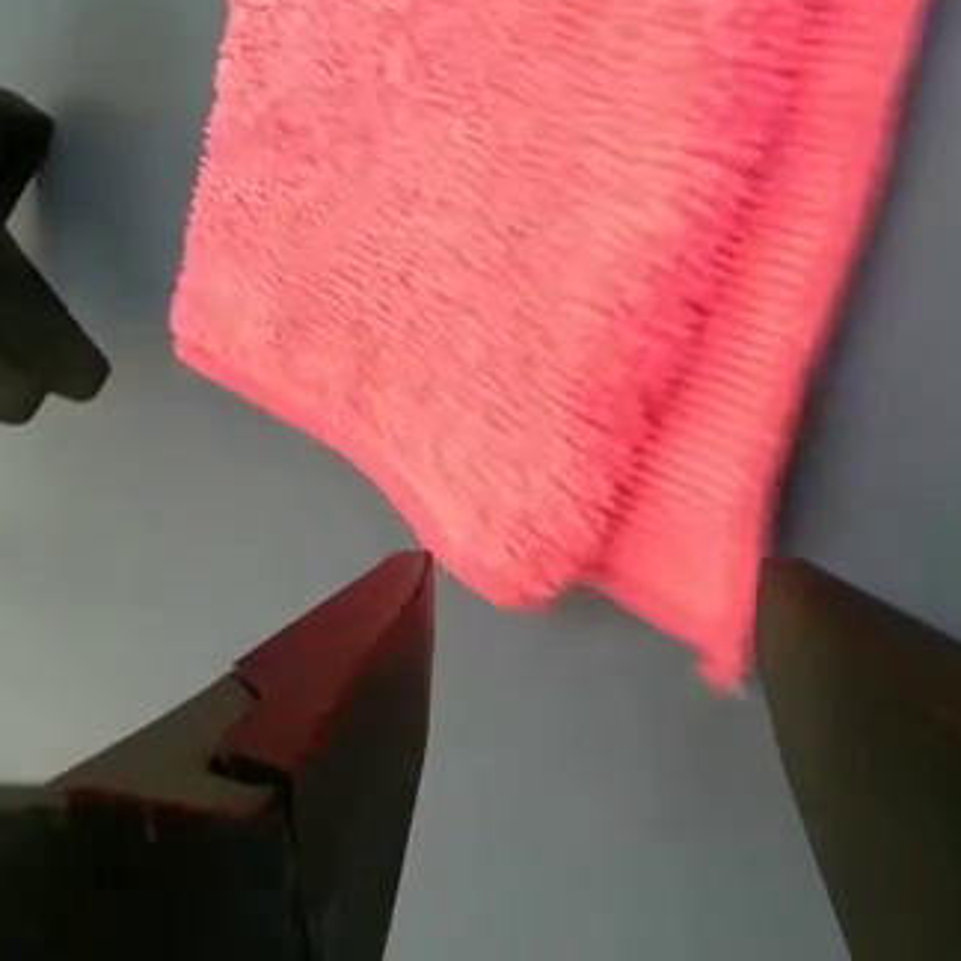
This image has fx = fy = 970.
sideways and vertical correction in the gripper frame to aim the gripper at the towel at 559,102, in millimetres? Move 2 millimetres left and 51 millimetres up.
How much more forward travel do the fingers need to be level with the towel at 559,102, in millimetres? Something like 45 millimetres.
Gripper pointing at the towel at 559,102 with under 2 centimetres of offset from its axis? No.
